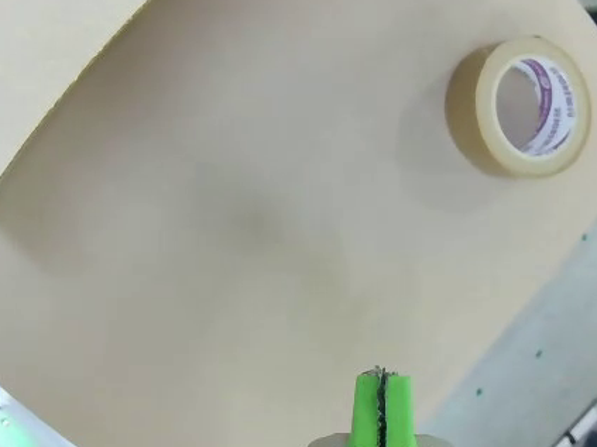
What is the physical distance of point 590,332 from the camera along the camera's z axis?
157.1cm

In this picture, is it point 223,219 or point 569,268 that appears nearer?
point 223,219

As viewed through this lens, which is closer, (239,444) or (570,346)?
(239,444)

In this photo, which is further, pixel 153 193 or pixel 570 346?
pixel 570 346

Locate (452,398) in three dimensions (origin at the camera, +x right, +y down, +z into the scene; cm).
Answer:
(47.9, 55.0, 149.3)

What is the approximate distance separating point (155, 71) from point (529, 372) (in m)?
1.60

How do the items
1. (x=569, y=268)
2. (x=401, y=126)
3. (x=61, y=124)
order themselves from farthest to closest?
(x=569, y=268), (x=401, y=126), (x=61, y=124)

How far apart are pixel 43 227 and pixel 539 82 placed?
16.42 inches

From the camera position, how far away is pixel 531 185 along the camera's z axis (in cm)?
41.9

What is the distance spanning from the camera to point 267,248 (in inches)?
15.26

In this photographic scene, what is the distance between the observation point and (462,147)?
396 millimetres

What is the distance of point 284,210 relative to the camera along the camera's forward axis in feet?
1.26

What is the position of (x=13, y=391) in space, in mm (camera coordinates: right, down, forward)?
(-242, 133, 365)

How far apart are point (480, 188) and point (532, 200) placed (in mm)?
56

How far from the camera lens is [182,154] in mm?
367

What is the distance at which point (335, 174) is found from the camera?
1.273ft

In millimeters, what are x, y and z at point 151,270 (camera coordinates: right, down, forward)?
(-111, 34, 374)

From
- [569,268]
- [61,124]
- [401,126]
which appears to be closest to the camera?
[61,124]

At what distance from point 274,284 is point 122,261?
11.8cm

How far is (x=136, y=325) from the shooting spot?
1.240ft

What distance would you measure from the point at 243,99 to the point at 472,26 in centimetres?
19.8

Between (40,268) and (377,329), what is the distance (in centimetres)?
27.5

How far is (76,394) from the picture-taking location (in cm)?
37.6
